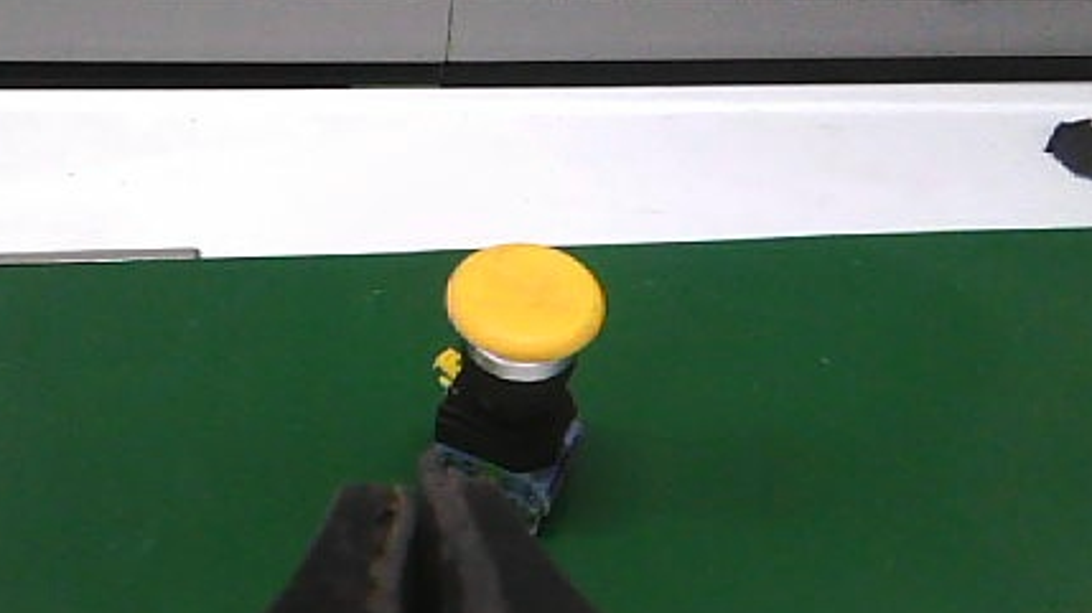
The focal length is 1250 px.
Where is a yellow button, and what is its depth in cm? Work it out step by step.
Pixel: (523, 298)
Edge pixels: (446, 303), (604, 303)
Apparent span = 604 − 446 = 158 px
Actual span ≈ 3.9 cm
Distance = focal length × actual span / apparent span = 1250 × 3.9 / 158 = 30.9 cm
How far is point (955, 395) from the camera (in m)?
0.384
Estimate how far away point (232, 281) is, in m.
0.404
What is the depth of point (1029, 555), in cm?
34.4
